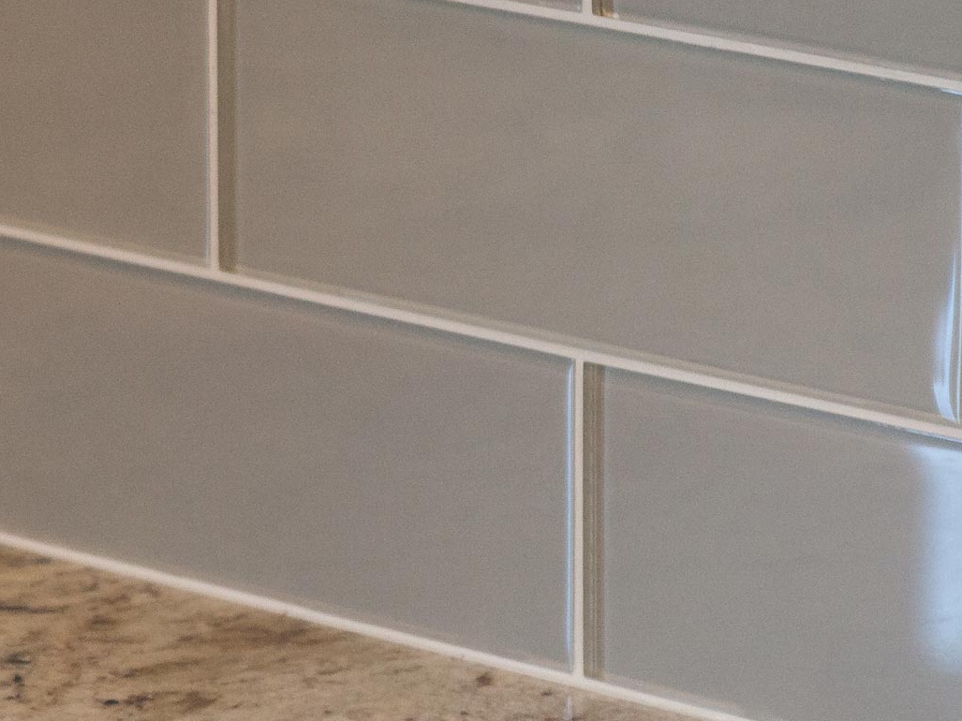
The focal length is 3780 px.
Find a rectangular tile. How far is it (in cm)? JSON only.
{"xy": [604, 185], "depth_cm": 86.3}
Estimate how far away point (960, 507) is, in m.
0.83
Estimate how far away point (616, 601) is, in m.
0.89
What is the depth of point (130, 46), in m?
0.93
